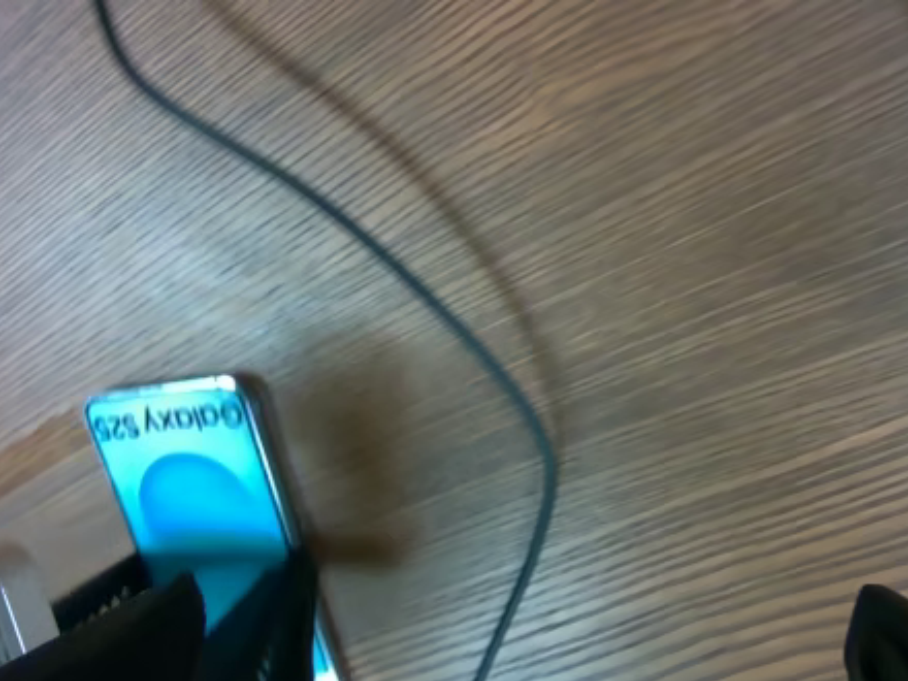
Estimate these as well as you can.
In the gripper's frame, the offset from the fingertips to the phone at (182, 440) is 5.0 inches to the left, 2.1 inches down and 5.4 inches forward.
